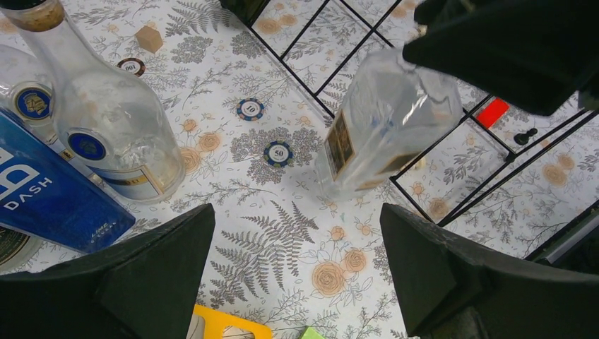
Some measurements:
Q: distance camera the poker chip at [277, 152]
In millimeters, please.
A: Approximately 423 mm.
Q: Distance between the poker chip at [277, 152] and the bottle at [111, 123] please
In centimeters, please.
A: Approximately 21.7 cm.
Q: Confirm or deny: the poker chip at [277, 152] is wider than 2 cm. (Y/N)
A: Y.
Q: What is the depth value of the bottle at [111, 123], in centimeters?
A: Approximately 24.3 cm.
